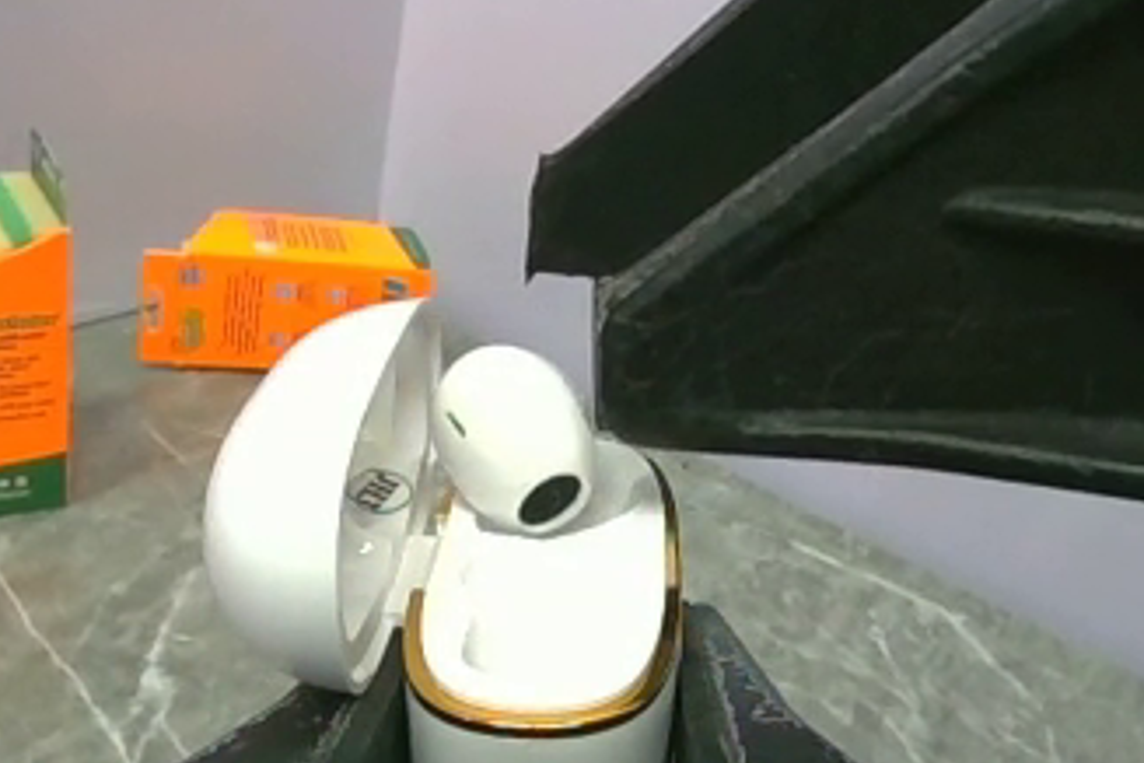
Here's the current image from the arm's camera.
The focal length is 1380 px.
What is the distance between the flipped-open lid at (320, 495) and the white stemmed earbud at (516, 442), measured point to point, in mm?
about 27 mm

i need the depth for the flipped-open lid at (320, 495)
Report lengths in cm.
about 10.3 cm

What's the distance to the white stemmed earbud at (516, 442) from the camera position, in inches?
about 5.0 in

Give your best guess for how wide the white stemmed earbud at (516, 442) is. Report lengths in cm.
about 1.5 cm

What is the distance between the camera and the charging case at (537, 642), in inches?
about 4.4 in

